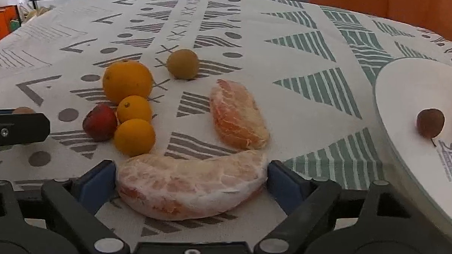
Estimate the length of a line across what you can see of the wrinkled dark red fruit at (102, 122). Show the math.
Actual size: about 2.5 cm
Opposite edges: (89, 136), (115, 110)
Size in pixels = sqrt((115 - 89)^2 + (136 - 110)^2) = 37 px
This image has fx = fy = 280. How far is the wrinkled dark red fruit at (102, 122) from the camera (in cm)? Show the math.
Depth = focal length * actual size / size in pixels = 280 * 2.5 / 37 = 18.9 cm
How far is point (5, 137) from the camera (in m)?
0.12
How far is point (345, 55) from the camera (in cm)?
27.3
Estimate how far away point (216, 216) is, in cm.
14.0
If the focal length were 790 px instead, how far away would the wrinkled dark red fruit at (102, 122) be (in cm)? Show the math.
Depth = focal length * actual size / size in pixels = 790 * 2.5 / 37 = 53.4 cm
